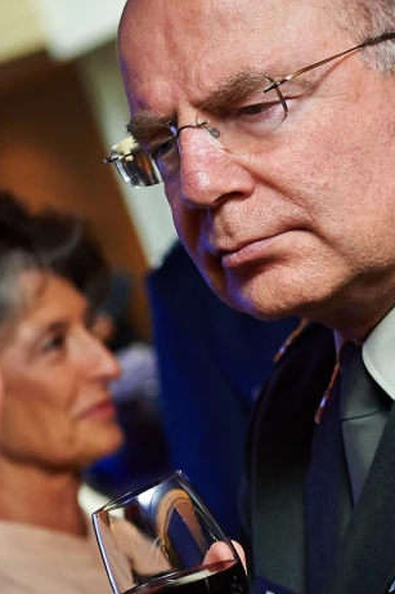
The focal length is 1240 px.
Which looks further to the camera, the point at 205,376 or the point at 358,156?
the point at 205,376

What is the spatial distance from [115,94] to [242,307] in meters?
4.48

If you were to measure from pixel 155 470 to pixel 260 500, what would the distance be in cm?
274

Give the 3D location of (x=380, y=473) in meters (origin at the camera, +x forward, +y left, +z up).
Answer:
(1.64, -0.24, -0.23)

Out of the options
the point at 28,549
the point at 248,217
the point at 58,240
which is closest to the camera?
the point at 248,217

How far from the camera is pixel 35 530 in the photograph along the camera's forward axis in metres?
2.83

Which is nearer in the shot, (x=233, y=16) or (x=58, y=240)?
(x=233, y=16)

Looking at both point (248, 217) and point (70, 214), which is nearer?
point (248, 217)

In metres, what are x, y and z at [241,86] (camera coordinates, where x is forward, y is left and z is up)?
(1.71, -0.06, 0.28)

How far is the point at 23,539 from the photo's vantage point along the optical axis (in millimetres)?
2801

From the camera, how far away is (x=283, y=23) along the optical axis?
1.72 metres

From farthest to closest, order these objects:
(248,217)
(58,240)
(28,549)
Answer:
(58,240)
(28,549)
(248,217)

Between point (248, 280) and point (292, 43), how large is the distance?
0.33m

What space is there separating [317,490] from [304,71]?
61cm

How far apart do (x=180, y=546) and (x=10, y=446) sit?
1.80 metres

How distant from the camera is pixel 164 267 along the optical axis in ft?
9.79

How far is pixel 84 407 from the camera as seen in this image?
3144 millimetres

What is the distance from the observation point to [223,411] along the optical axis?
294cm

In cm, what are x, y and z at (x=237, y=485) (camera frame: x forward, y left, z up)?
(295, -10, -45)

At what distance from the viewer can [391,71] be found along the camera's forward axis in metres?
1.78

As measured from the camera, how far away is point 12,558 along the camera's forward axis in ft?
8.97

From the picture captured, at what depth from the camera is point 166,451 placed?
476 centimetres

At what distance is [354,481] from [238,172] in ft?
1.55
